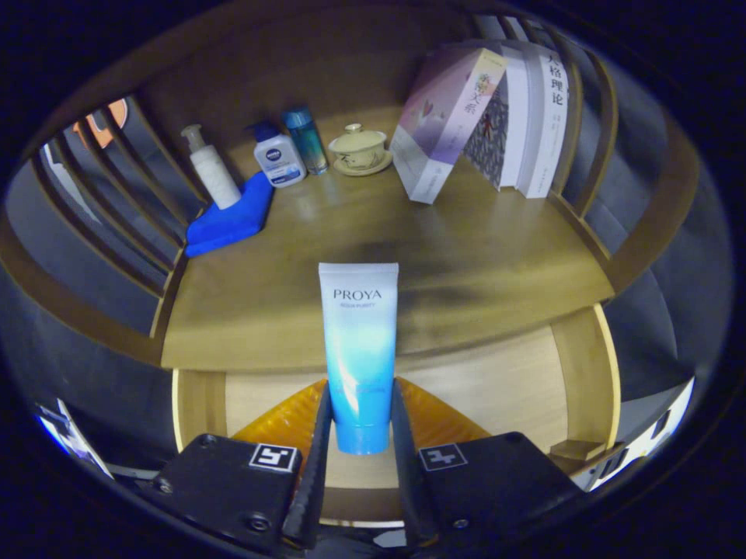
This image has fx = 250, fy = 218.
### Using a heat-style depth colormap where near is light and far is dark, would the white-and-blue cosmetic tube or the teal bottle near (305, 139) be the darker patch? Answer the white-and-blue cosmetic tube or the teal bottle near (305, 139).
the teal bottle

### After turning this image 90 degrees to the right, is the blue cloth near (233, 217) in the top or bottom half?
top

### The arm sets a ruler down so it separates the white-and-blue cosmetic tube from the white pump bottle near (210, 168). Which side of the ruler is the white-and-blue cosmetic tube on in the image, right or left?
right

